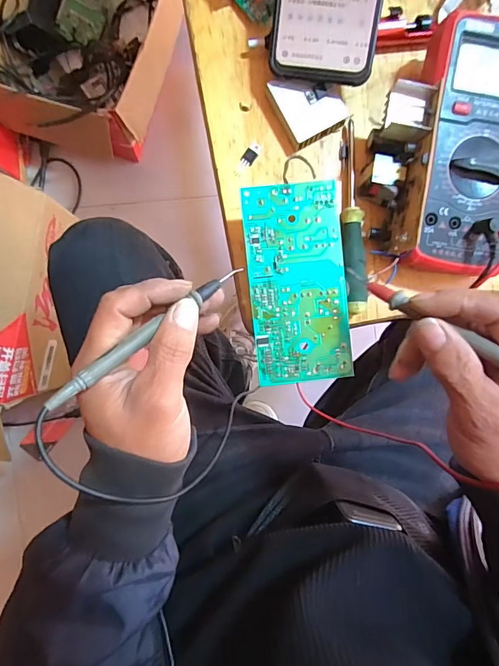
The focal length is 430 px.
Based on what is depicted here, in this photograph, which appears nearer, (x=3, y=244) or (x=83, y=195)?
(x=3, y=244)

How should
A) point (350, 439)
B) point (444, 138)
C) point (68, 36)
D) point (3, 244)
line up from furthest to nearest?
point (68, 36) > point (3, 244) > point (350, 439) > point (444, 138)

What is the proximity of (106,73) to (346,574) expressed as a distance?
0.901 m

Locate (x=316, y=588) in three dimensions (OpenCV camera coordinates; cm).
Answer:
(4.3, 16.6, 26.7)

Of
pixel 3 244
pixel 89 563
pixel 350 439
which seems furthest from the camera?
pixel 3 244

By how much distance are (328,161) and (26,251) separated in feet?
1.448

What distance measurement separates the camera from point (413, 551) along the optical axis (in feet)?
0.995

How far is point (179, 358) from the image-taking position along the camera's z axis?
0.246m

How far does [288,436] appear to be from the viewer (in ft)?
1.564

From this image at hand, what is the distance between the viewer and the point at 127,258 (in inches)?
16.11

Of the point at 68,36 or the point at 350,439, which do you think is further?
the point at 68,36

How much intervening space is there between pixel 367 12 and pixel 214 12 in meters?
0.124

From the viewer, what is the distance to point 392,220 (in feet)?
1.140

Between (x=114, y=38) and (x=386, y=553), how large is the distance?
37.80 inches

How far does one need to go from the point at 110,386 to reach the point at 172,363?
1.56 inches

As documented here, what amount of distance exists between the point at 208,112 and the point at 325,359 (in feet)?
0.734

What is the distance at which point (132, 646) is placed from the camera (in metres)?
0.265

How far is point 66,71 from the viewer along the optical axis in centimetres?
84.2

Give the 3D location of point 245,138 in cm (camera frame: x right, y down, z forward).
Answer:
(-0.3, -15.9, 35.9)

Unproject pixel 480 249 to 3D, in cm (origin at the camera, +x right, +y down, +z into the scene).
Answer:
(17.9, -6.4, 33.1)

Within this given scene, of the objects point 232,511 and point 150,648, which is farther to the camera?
point 232,511

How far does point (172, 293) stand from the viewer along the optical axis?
0.263 meters

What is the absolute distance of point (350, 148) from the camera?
0.355 m
